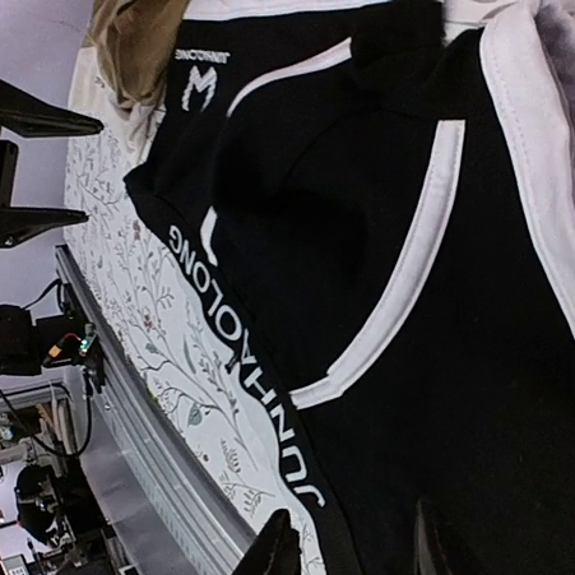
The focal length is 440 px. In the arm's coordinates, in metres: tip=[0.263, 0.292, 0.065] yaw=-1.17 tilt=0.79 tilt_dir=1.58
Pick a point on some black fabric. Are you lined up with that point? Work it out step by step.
Black fabric: pixel (477, 414)
Spot straight below the gripper: (477, 436)
Gap right in the image ≈ -0.001 m
Gap up in the image ≈ 0.009 m
Image right, in the arm's axes = (cos(yaw), sin(yaw)) = (cos(-1.17), sin(-1.17)) = (0.390, -0.921)
Image up, in the arm's axes = (-sin(yaw), cos(yaw)) = (0.921, 0.390)
Move = gap right * image right + gap up * image up = -0.001 * (0.390, -0.921) + 0.009 * (0.921, 0.390) = (0.008, 0.004) m
Target = tip + move = (0.263, 0.292) + (0.008, 0.004) = (0.271, 0.296) m
Length of the move = sqrt(0.008^2 + 0.004^2) = 0.009 m
Lined up (within 0.02 m)? 0.009 < 0.02, so yes
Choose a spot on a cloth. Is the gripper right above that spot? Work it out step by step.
Cloth: pixel (131, 32)
Spot straight below the gripper: (477, 436)
Gap right in the image ≈ -0.239 m
Gap up in the image ≈ 0.223 m
Image right, in the arm's axes = (cos(yaw), sin(yaw)) = (cos(-1.17), sin(-1.17)) = (0.390, -0.921)
Image up, in the arm's axes = (-sin(yaw), cos(yaw)) = (0.921, 0.390)
Move = gap right * image right + gap up * image up = -0.239 * (0.390, -0.921) + 0.223 * (0.921, 0.390) = (0.112, 0.307) m
Target = tip + move = (0.263, 0.292) + (0.112, 0.307) = (0.375, 0.599) m
Length of the move = sqrt(0.112^2 + 0.307^2) = 0.327 m
Lined up (within 0.02 m)? 0.327 >= 0.02, so no
